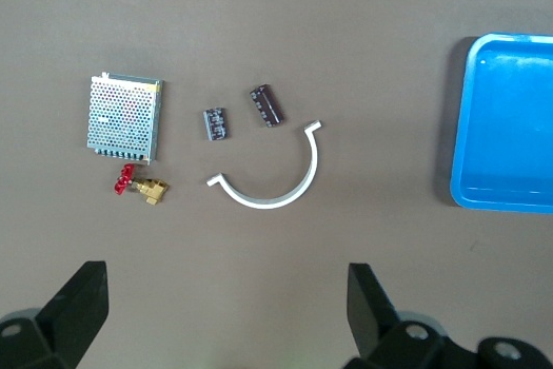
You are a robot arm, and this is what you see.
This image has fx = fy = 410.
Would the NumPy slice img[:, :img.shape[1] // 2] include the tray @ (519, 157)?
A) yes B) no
B
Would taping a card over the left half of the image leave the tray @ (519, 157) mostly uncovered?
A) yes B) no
A
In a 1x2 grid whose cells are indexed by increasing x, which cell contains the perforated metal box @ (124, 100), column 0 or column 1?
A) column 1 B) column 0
B
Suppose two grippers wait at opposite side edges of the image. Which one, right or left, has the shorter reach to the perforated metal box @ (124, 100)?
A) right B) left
B
